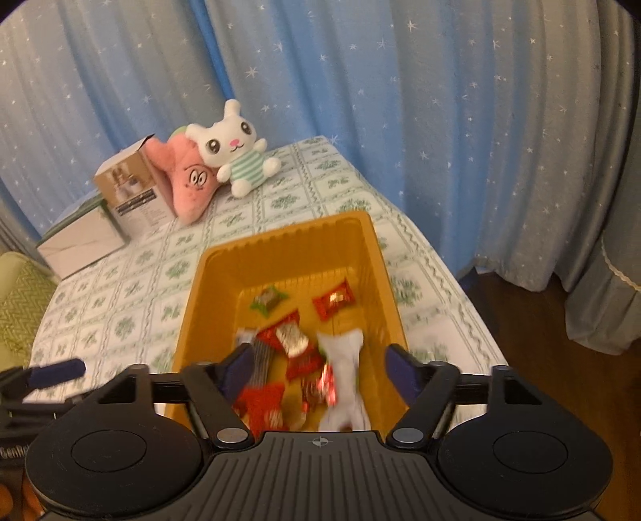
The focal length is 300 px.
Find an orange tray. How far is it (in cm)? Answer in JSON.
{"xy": [310, 257], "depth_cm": 37.4}
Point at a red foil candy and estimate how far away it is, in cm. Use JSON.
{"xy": [328, 304], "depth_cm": 33.5}
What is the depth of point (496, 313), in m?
1.074
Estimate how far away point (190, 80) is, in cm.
56.6
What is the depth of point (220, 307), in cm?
35.3
